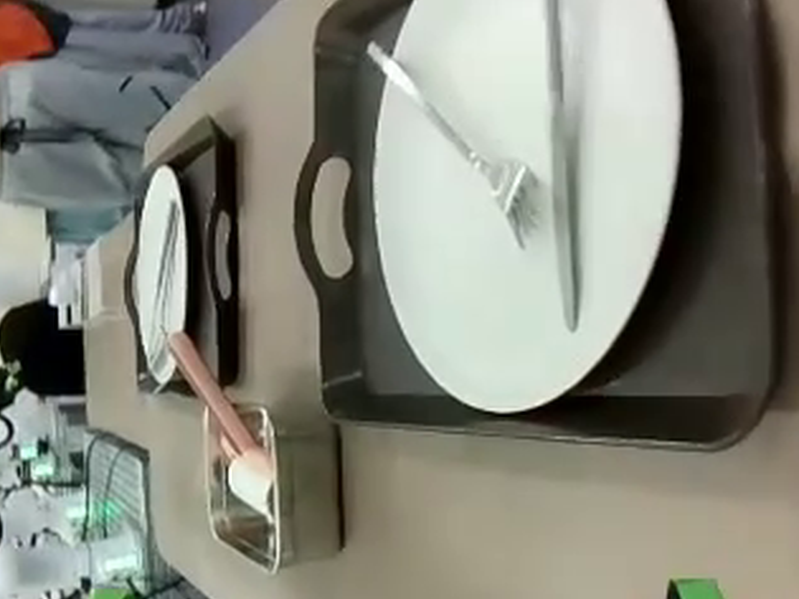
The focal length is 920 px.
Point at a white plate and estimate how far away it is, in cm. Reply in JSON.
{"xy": [161, 206], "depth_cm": 111.4}
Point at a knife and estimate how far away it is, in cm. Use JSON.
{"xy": [561, 140], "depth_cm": 41.2}
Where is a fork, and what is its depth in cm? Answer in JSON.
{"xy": [511, 181], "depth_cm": 45.5}
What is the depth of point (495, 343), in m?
0.472
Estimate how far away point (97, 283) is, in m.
2.393
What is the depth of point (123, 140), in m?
1.861
